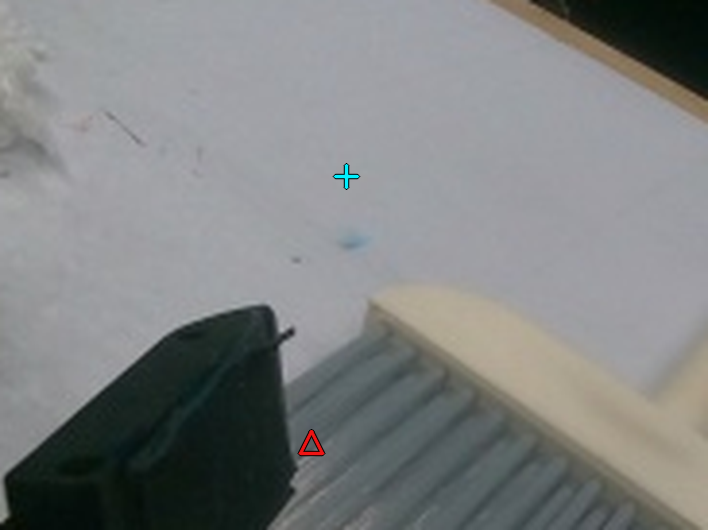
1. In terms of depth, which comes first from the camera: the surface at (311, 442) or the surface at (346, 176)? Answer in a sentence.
The nearer to the camera, of the surface at (311, 442) and the surface at (346, 176), is the surface at (311, 442).
